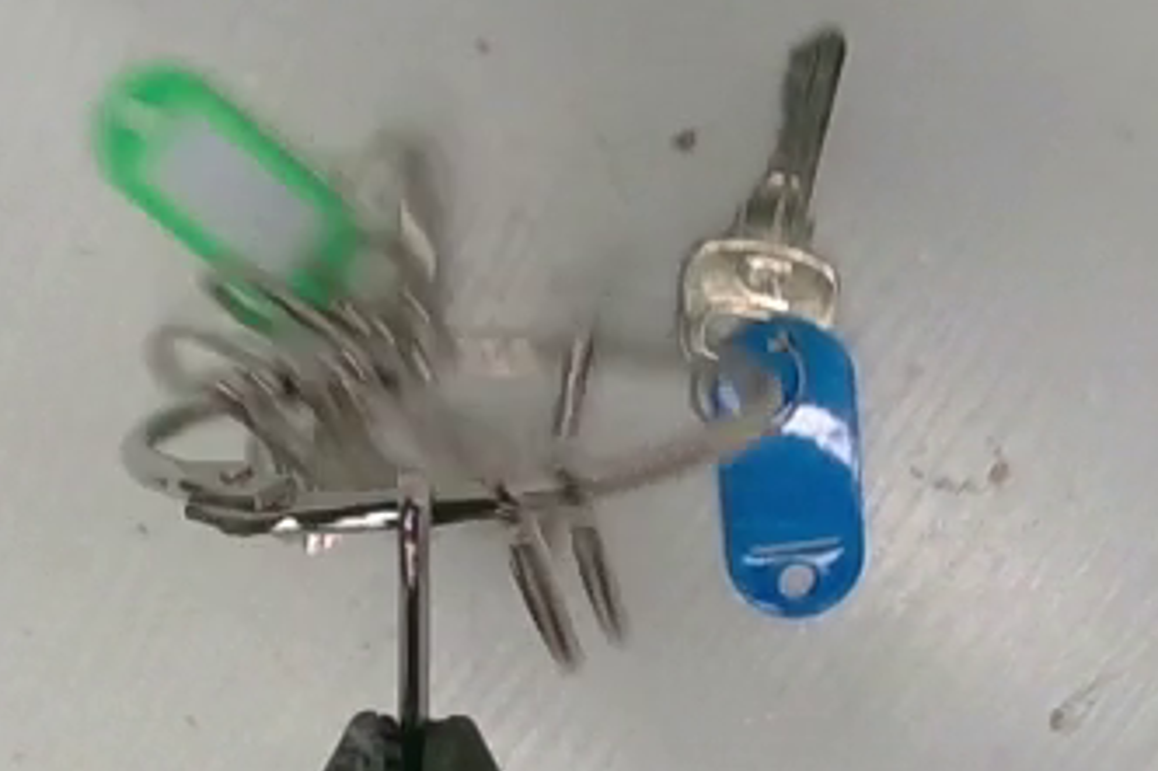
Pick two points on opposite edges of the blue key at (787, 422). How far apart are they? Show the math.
True span ≈ 4.8 cm
Edges: (782, 319), (797, 615)
Span in the image = √((797 − 782)² + (615 − 319)²) = 296 px
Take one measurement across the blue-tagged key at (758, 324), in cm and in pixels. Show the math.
True span ≈ 2.3 cm
Edges: (681, 328), (831, 322)
Span in the image = √((831 − 681)² + (328 − 322)²) = 150 px
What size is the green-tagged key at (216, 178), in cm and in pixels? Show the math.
True span ≈ 5.0 cm
Edges: (109, 89), (339, 281)
Span in the image = √((339 − 109)² + (281 − 89)²) = 300 px
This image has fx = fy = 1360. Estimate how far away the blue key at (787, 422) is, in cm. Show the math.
Depth = focal length × true span / span in the image = 1360 × 4.8 / 296 = 22.1 cm
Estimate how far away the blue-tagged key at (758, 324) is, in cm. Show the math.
Depth = focal length × true span / span in the image = 1360 × 2.3 / 150 = 20.9 cm
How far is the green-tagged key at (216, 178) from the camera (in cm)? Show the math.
Depth = focal length × true span / span in the image = 1360 × 5.0 / 300 = 22.7 cm
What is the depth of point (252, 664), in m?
0.241
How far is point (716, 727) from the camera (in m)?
0.232
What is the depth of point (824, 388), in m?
0.212
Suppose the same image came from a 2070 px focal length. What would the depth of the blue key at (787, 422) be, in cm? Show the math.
Depth = focal length × true span / span in the image = 2070 × 4.8 / 296 = 33.6 cm
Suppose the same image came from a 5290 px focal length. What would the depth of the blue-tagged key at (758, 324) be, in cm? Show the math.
Depth = focal length × true span / span in the image = 5290 × 2.3 / 150 = 81.1 cm
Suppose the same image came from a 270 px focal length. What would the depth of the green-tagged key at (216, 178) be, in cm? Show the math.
Depth = focal length × true span / span in the image = 270 × 5.0 / 300 = 4.5 cm
